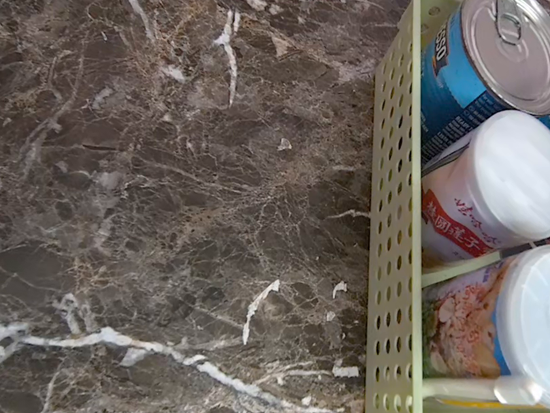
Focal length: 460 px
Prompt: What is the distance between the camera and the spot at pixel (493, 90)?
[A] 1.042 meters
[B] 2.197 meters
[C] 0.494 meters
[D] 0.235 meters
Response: D

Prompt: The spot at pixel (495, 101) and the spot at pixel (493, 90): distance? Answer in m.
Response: 0.006 meters

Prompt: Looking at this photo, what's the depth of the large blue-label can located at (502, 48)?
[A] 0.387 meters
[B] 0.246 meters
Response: B

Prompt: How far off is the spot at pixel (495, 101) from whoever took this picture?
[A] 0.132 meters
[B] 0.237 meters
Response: B

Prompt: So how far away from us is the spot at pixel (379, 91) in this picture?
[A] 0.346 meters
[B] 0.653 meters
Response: A

